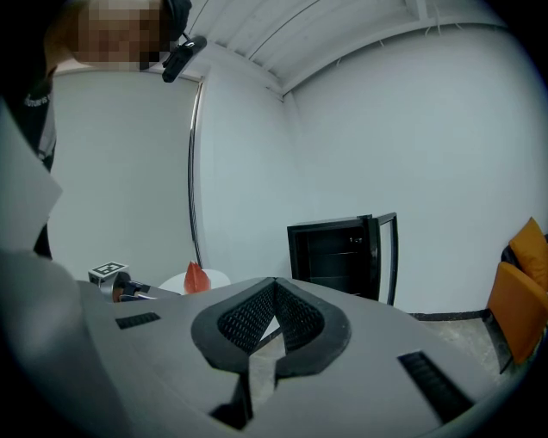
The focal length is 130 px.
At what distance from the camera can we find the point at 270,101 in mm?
1228

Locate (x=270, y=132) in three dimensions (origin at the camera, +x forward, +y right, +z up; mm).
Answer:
(1154, -32, 859)

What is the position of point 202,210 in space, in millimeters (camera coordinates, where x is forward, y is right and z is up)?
(730, -429, 51)

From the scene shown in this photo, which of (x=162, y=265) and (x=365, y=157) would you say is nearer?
(x=162, y=265)

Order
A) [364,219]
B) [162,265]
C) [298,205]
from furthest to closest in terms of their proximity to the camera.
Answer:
[298,205], [162,265], [364,219]

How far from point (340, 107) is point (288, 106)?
69.7 centimetres

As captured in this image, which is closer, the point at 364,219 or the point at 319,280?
the point at 364,219

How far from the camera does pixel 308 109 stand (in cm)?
115.4

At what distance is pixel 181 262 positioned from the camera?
0.723 metres

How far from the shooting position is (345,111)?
898 millimetres

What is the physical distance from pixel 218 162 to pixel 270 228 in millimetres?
626

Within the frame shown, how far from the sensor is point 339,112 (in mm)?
932

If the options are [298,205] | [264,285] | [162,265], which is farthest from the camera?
[298,205]

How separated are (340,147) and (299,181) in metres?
0.521

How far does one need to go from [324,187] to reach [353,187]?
0.266m

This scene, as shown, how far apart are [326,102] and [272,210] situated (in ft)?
4.075

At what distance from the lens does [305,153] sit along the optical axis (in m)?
1.234

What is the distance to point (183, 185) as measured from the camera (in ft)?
2.571

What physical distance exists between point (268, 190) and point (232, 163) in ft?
1.177

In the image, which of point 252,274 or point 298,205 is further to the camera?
point 298,205

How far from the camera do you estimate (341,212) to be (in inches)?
41.83

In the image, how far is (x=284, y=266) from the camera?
3.467 ft

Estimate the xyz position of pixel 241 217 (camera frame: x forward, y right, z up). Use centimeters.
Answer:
(88.8, -22.4, 1.2)
